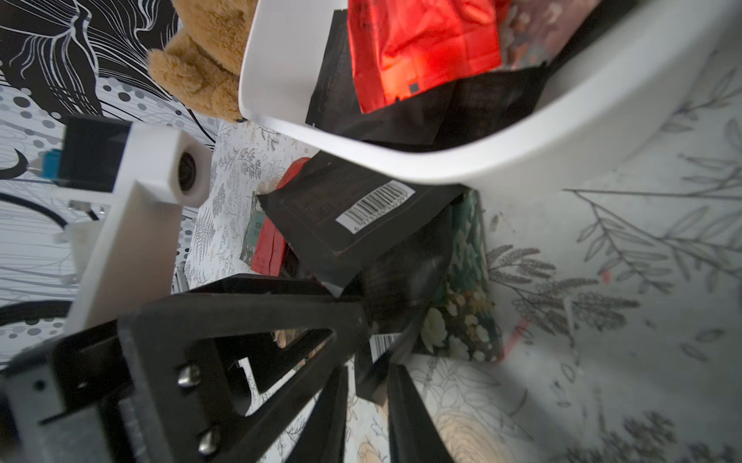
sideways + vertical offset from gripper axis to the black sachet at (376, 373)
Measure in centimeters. right by 0.4 / down by 2.0
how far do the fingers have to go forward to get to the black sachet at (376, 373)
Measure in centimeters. 1.7
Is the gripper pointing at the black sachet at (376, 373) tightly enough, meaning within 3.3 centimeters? yep
